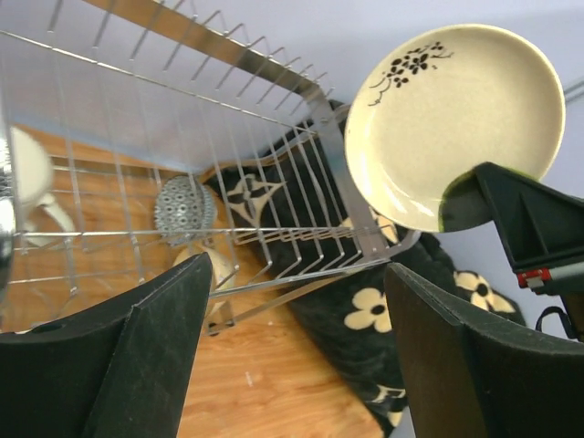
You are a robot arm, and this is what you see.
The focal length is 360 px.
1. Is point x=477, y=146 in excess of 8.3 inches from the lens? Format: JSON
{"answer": true}
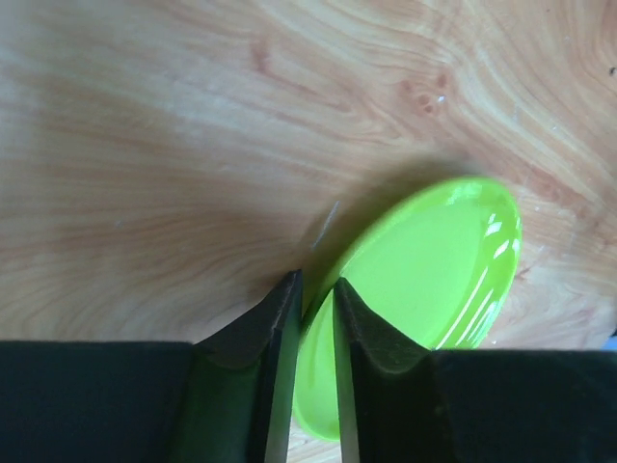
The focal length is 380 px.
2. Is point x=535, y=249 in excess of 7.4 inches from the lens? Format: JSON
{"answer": true}
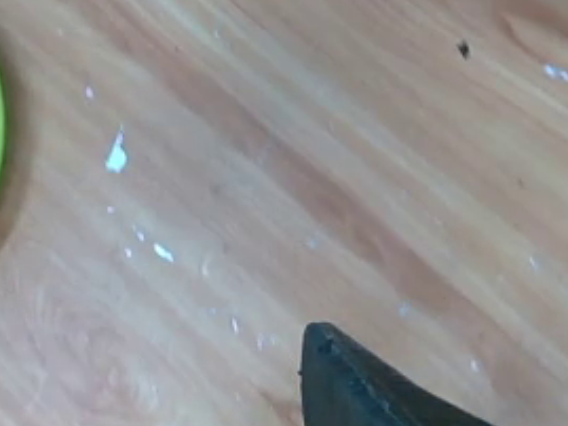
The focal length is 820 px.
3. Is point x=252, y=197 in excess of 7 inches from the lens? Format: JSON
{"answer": true}
